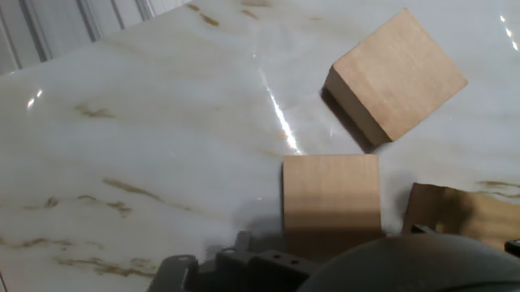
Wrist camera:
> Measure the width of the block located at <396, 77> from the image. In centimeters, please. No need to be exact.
roughly 7 cm
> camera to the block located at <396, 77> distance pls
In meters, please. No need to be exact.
Estimated at 0.22 m.
